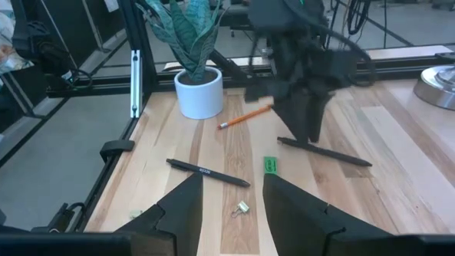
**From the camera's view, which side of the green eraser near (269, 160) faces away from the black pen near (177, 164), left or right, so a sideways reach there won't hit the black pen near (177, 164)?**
right

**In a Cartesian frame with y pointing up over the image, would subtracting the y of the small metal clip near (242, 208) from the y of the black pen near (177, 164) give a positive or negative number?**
positive

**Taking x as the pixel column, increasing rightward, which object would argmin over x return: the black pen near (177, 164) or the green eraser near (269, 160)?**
the black pen

